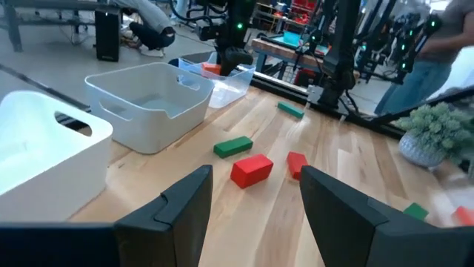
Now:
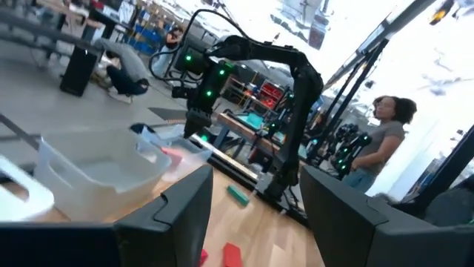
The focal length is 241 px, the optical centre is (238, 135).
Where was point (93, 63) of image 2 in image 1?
[117, 25]
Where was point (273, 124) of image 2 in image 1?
[313, 37]
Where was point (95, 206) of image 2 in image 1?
[154, 134]
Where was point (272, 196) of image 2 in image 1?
[328, 104]
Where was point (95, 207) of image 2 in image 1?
[155, 134]
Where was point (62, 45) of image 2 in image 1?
[84, 15]
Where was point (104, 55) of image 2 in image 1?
[124, 15]
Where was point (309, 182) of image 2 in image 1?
on the gripper
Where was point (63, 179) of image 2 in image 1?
[117, 114]
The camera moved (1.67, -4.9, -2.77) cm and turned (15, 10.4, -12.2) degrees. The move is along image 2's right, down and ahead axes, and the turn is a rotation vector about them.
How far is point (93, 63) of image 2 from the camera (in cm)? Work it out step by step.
In image 1: (117, 25)
Lens distortion: small
Corrected for the turn = (117, 25) rotated by (-15, -10.4, 12.2) degrees = (93, 60)
Disparity in y = 60 - 63 = -3 px, too small to triangulate
Depth: about 313.9 cm
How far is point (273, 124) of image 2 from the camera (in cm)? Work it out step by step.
In image 1: (313, 37)
Lens distortion: small
Corrected for the turn = (313, 37) rotated by (-15, -10.4, 12.2) degrees = (275, 119)
Disparity in y = 119 - 124 = -5 px, too small to triangulate
Depth: about 217.0 cm
